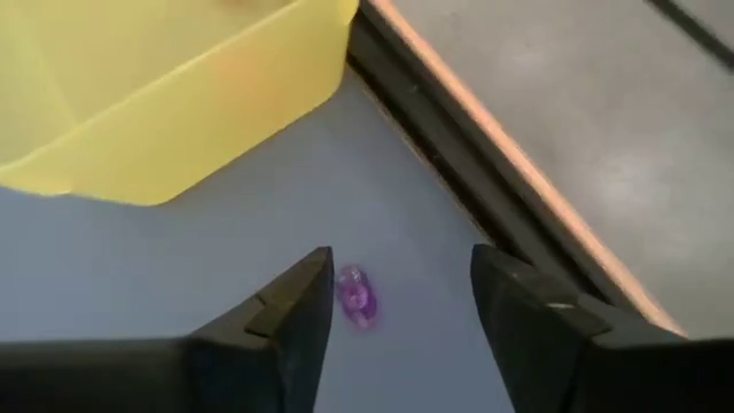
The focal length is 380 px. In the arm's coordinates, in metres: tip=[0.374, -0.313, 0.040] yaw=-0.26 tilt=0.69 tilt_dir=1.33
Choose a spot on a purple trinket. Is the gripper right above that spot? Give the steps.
Purple trinket: pixel (354, 295)
Where the gripper would land: (392, 286)
Offset right in the picture ≈ -0.015 m
Offset up in the picture ≈ -0.004 m
Picture right, in the arm's axes = (cos(yaw), sin(yaw)) = (cos(-0.26), sin(-0.26)) = (0.966, -0.257)
Picture up, in the arm's axes = (-sin(yaw), cos(yaw)) = (0.257, 0.966)
Move = offset right · picture right + offset up · picture up = -0.015 · (0.966, -0.257) + (-0.004) · (0.257, 0.966) = (-0.016, 0.000) m
Target = tip + move = (0.374, -0.313) + (-0.016, 0.000) = (0.358, -0.313) m
Distance to move = √((-0.016)² + 0.000²) = 0.016 m
Lined up (within 0.02 m)? 0.016 < 0.02, so yes
